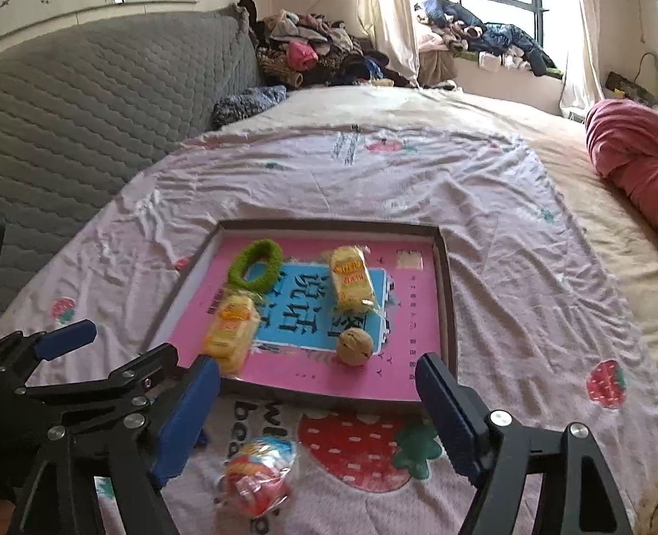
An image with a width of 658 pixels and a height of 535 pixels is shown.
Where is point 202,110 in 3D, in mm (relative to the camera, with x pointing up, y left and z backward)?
(623, 490, -997)

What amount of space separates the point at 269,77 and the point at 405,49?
1.14 metres

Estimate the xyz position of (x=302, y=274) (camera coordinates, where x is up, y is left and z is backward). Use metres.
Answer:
(-0.008, 0.031, -0.358)

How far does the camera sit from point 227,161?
63.5 centimetres

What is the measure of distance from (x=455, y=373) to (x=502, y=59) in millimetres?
2783

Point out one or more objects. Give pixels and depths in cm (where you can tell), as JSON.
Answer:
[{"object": "shallow grey tray", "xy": [449, 292], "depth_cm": 28.7}, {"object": "green fuzzy ring", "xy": [256, 271]}, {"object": "walnut", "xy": [355, 347], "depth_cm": 25.3}]

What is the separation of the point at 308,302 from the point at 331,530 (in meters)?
0.23

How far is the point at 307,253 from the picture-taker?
0.38 m

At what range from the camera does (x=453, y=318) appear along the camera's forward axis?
25.8 centimetres

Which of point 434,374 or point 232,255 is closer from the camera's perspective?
point 434,374

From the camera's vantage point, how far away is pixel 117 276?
1.282 feet

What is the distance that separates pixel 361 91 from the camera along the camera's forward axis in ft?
4.04

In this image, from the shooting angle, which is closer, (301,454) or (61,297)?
(301,454)

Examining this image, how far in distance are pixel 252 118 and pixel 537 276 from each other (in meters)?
1.06

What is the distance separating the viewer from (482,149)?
60.3 centimetres

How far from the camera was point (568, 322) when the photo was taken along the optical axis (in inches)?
10.29

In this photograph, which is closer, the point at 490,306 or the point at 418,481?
the point at 418,481

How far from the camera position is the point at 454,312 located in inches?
10.30
